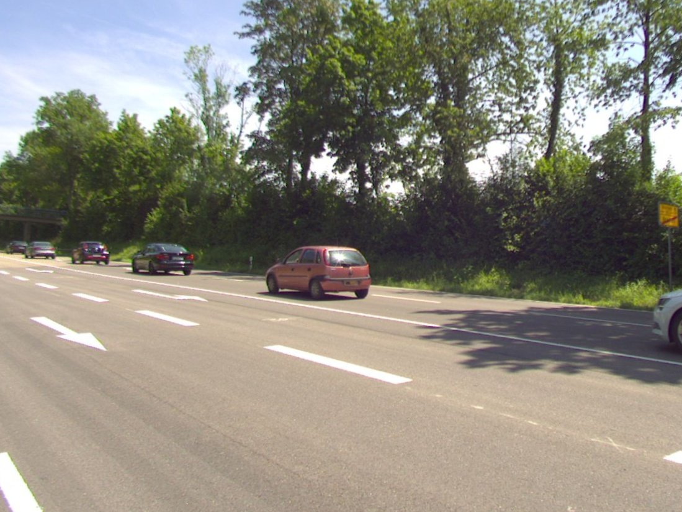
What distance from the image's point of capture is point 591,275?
21946 millimetres

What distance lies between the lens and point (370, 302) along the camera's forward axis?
16.6 meters

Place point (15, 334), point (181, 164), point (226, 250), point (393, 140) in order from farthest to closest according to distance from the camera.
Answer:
point (181, 164) → point (226, 250) → point (393, 140) → point (15, 334)

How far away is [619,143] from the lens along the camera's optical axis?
20.8 metres

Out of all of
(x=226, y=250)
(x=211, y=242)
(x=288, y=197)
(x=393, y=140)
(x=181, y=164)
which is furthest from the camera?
(x=181, y=164)

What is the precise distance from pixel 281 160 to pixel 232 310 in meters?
30.9

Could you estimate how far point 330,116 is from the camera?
34.1 metres

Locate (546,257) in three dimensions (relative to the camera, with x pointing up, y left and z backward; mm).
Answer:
(-83, -8212, -23951)

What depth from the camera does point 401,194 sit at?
111ft

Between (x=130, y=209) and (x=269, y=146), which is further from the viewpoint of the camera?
(x=130, y=209)

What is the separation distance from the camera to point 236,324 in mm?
11769

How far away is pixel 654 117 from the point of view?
62.6 feet

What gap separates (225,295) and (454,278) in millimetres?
10861

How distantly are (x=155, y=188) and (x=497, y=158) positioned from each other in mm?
50818

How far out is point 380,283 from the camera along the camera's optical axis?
1550cm

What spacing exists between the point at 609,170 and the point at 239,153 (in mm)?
33348

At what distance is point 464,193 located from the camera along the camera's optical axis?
93.4 feet

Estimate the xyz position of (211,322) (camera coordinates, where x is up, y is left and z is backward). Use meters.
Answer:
(-1.21, 2.38, -12.15)

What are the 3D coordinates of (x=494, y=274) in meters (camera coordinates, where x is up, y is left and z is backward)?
(-0.75, -6.30, -24.98)

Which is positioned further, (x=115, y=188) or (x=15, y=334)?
(x=115, y=188)

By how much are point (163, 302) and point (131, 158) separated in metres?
53.3

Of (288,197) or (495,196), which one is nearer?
(495,196)

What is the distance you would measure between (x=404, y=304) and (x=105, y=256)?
31.8m
